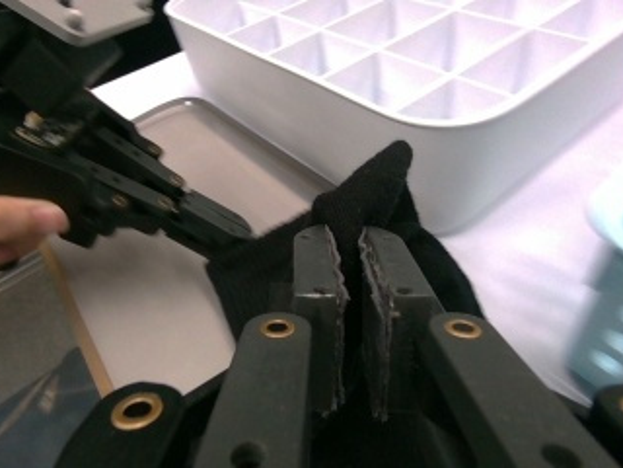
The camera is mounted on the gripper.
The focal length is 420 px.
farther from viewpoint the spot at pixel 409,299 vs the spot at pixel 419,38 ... The spot at pixel 419,38.
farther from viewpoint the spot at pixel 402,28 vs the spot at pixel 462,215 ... The spot at pixel 402,28.
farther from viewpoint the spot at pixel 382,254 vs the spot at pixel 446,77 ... The spot at pixel 446,77.
